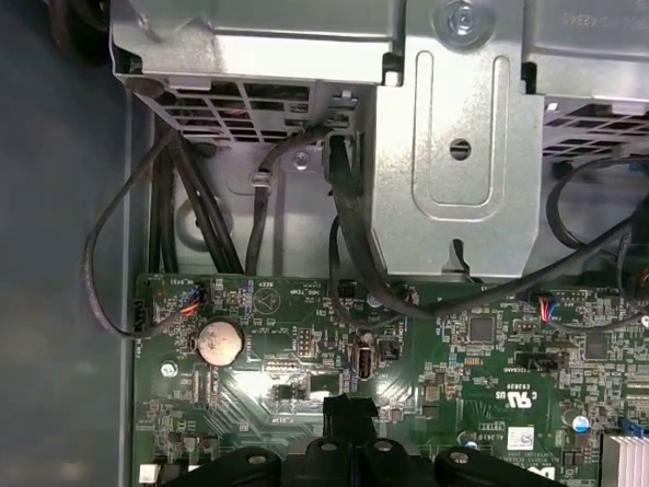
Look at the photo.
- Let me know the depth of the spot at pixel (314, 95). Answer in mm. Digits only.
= 137
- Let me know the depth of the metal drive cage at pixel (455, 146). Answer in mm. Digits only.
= 124
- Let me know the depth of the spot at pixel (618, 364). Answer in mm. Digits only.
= 212
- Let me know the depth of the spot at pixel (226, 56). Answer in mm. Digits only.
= 121
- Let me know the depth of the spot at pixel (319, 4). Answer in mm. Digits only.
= 121
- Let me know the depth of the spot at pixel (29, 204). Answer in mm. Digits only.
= 122
